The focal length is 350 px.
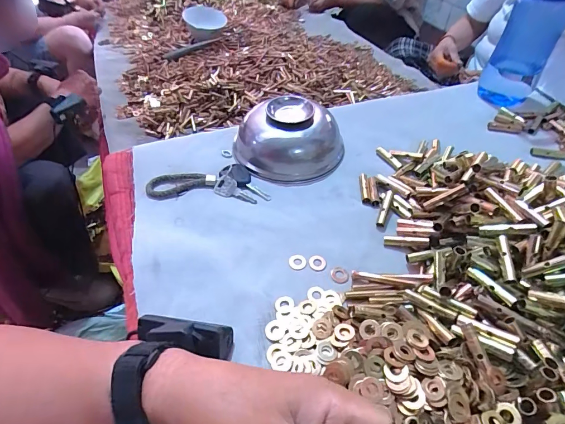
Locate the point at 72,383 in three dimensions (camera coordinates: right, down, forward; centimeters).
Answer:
(-13.1, 10.7, 22.1)

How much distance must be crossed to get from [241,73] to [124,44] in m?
0.498

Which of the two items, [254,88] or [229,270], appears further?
[254,88]

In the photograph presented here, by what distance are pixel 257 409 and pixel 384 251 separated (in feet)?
0.718

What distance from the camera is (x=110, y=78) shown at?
3.398 feet

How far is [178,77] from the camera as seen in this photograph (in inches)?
38.48

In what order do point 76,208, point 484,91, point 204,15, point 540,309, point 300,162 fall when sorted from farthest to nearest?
point 204,15, point 76,208, point 484,91, point 300,162, point 540,309

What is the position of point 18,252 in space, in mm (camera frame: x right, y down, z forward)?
(-550, 84, 740)

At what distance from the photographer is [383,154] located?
465 mm

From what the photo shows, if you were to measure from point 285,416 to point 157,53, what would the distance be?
3.656 feet

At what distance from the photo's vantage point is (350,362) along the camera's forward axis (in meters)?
0.269

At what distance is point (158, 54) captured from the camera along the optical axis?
41.53 inches

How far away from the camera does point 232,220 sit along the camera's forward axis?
0.376 metres

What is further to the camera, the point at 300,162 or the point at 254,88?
the point at 254,88

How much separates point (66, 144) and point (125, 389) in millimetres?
1274

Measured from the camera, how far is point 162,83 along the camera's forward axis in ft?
3.093

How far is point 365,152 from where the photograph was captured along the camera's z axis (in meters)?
0.475

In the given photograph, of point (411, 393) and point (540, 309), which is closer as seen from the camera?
point (411, 393)

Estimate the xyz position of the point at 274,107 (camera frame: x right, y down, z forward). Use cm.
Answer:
(-1.0, -12.8, 43.6)

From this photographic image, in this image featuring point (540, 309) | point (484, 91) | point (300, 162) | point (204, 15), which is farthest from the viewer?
point (204, 15)

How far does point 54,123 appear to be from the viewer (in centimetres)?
72.8

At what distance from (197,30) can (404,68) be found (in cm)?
68.8

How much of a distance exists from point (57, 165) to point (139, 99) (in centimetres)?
29.2
